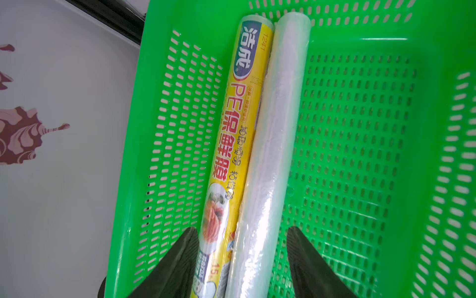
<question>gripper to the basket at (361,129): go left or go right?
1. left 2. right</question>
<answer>2. right</answer>
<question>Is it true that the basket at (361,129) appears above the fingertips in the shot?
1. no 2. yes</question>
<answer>2. yes</answer>
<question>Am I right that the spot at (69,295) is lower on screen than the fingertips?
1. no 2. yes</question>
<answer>2. yes</answer>
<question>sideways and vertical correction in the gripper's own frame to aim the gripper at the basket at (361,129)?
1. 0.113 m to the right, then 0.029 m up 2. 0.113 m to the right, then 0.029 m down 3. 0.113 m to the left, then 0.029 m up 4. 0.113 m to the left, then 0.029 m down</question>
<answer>1. 0.113 m to the right, then 0.029 m up</answer>
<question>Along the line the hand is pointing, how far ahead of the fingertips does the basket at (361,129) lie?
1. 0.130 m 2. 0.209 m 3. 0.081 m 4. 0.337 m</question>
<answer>3. 0.081 m</answer>
